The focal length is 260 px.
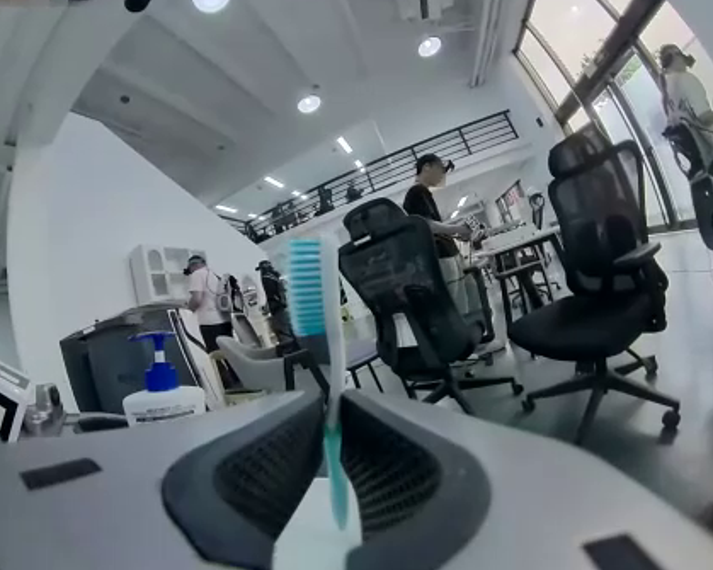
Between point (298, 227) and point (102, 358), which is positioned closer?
point (102, 358)

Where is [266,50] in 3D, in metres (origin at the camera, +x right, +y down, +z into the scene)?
(-1.810, -4.953, 3.972)

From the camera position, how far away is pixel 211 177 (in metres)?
6.29

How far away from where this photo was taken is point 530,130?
4.41 meters

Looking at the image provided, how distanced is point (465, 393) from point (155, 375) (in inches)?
62.16

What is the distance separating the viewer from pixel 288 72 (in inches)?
183.46

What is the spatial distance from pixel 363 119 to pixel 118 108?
19.051 ft

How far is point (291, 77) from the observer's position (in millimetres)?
4809

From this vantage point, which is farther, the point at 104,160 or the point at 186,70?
the point at 186,70

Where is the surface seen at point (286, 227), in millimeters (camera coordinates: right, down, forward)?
(-1931, -1610, 6836)

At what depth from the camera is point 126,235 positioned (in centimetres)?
221.0

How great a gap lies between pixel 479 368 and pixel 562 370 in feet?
1.73

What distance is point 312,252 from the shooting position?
0.09 metres

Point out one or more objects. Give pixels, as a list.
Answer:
- toothbrush (317, 332)

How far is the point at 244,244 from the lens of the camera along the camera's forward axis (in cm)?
441.1

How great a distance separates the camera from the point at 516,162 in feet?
16.32

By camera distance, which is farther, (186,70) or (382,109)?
(382,109)

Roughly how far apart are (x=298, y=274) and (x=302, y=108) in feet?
20.88
